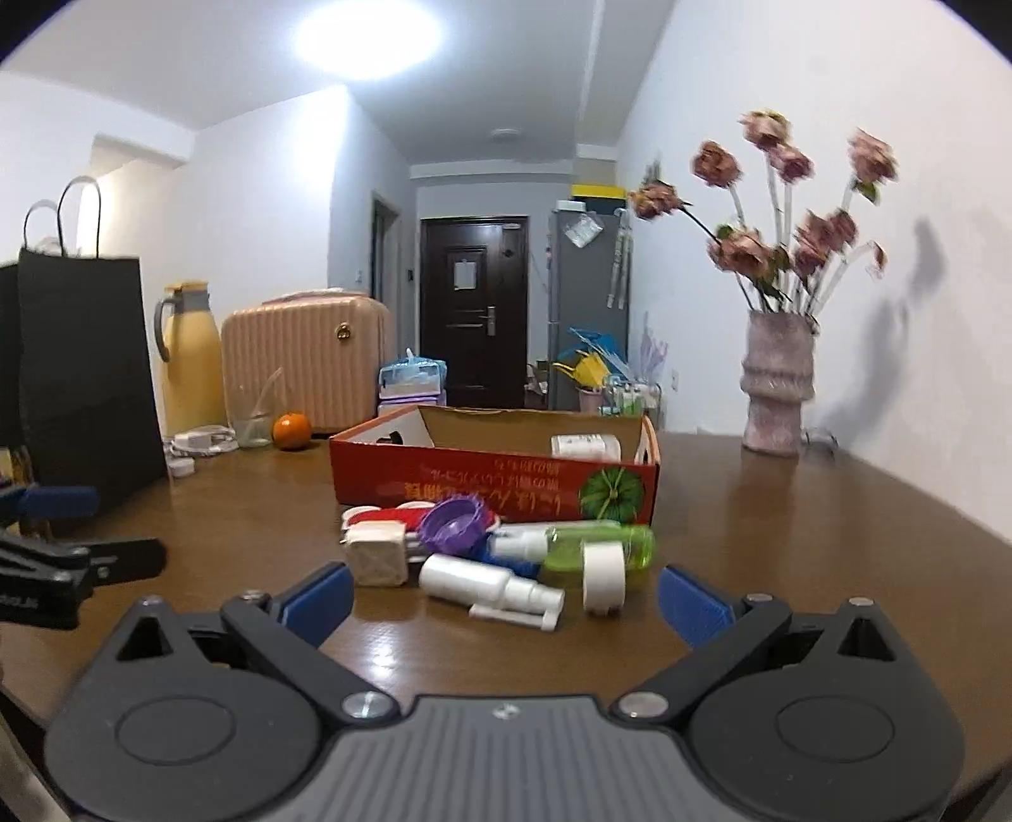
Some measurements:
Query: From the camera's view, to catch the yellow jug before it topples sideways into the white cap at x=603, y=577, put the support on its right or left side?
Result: right
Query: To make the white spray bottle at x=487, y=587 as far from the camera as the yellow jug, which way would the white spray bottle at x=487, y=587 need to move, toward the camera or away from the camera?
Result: away from the camera
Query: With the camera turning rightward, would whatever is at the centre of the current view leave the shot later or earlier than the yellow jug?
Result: later
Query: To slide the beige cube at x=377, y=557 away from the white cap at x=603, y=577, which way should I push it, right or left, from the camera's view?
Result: left
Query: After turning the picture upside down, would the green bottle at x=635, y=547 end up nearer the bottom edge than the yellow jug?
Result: no
